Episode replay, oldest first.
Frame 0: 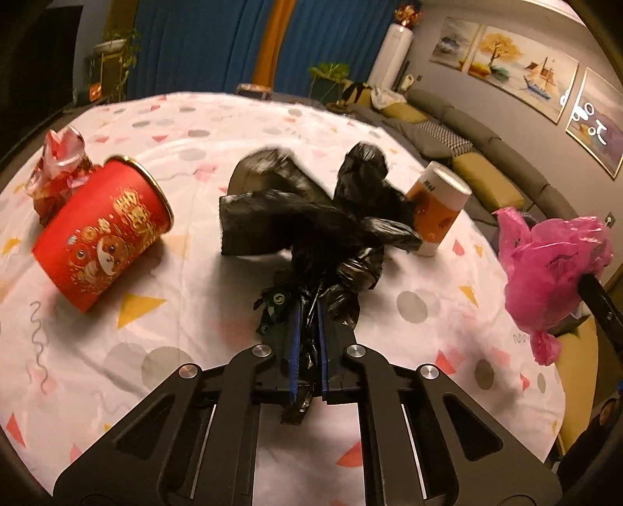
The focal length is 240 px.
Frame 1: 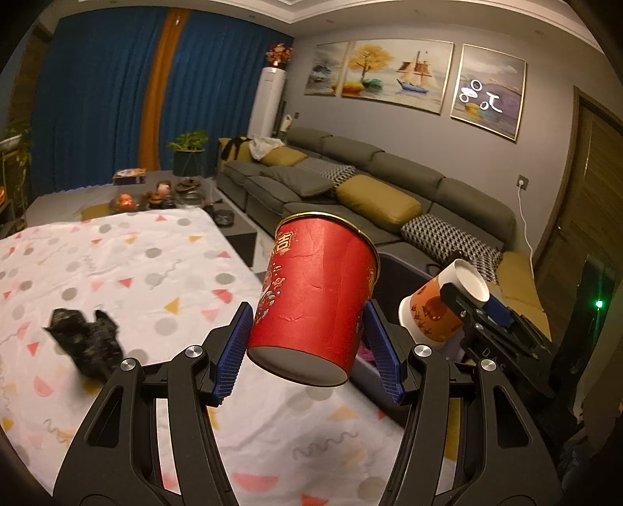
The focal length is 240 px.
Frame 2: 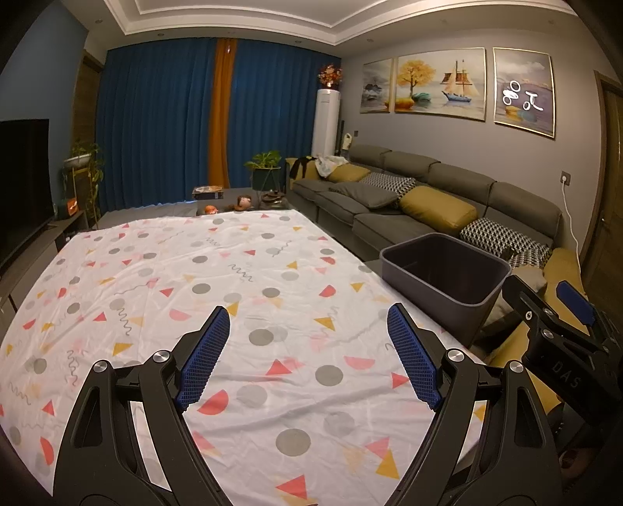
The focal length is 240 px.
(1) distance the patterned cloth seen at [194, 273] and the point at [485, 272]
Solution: About 61.7 cm.
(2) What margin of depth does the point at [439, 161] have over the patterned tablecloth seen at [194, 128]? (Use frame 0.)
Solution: About 131.2 cm.
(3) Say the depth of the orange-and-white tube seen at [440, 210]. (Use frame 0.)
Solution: About 20.1 cm.
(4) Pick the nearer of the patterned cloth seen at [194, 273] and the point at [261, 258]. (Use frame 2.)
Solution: The patterned cloth seen at [194, 273].
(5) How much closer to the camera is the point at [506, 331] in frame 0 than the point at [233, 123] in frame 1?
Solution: 274.3 cm.
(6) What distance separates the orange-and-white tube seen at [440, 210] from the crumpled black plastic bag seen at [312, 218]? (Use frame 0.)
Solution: About 14.7 cm.
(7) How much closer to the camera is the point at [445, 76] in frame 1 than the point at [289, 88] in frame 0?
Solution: 121.5 cm.
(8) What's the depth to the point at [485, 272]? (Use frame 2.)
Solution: About 43.1 cm.
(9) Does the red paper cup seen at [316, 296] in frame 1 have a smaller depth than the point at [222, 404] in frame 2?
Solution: Yes.
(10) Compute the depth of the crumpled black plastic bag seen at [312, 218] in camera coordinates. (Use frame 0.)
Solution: About 12.6 cm.
